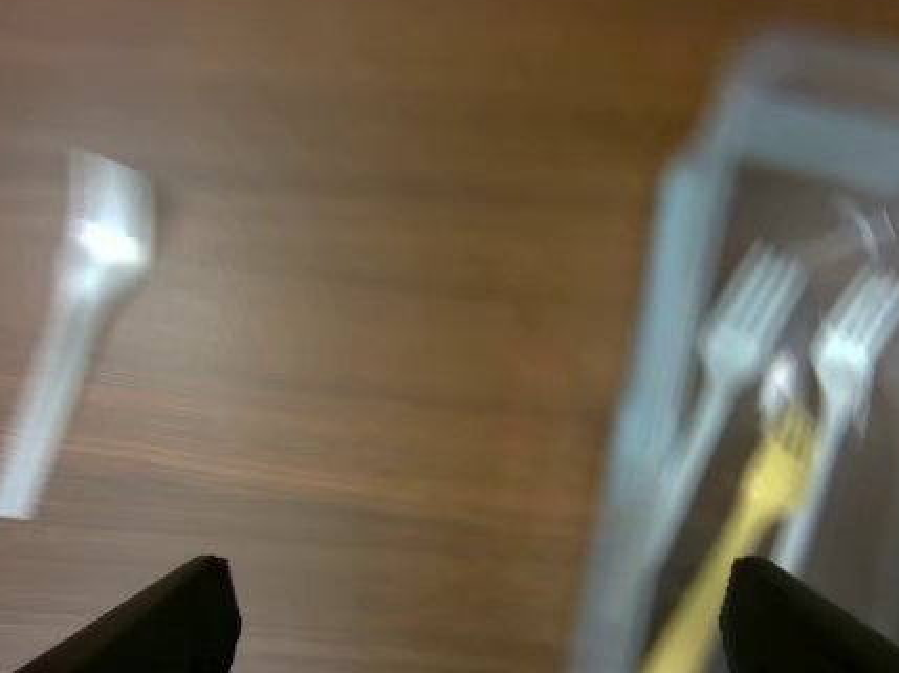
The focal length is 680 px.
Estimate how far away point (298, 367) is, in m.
0.306
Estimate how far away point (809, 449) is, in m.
0.311
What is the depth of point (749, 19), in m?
0.316
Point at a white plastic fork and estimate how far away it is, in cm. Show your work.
Position in the image: (744, 321)
Opposite edges: (658, 500), (777, 255)
Size in the image = √((777 − 658)² + (500 − 255)²) = 272 px
Actual size ≈ 12.5 cm
Distance from the camera = focal length × actual size / size in the image = 680 × 12.5 / 272 = 31.2 cm
